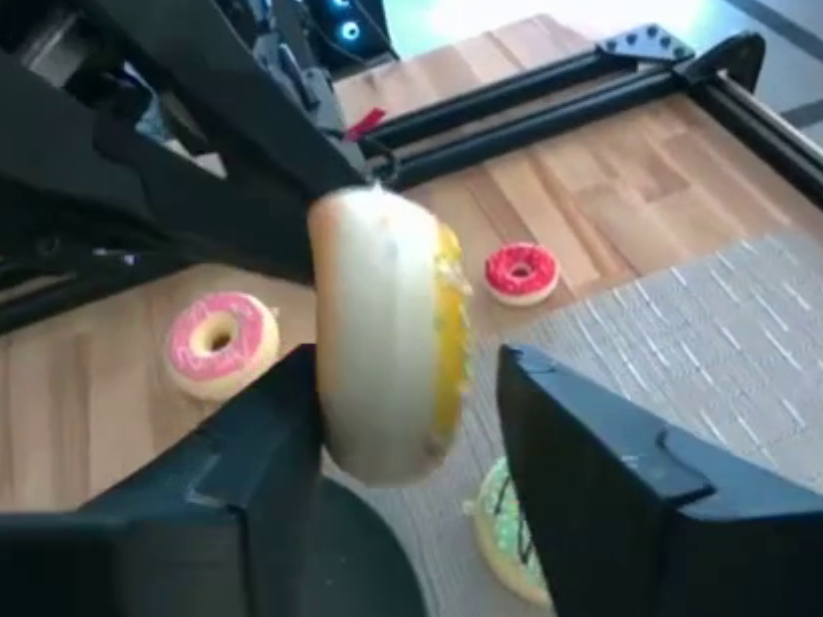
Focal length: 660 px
[request] Does the yellow-frosted donut at column 390, row 336 fail to be nearer the lens than the small red donut at column 520, row 272?
[reply] no
[request] Imagine showing someone this image flipped left-to-right; which object would they see farther right, the small red donut at column 520, row 272 or the yellow-frosted donut at column 390, row 336?
[reply] the yellow-frosted donut
[request] If the yellow-frosted donut at column 390, row 336 should be pushed toward the small red donut at column 520, row 272, do the fingers go on its right or left side in the camera image?
[reply] left
[request] Suppose a leash fixed at the camera lets a toy go as far as the yellow-frosted donut at column 390, row 336 at most. Could the toy get to the small red donut at column 520, row 272?
[reply] no
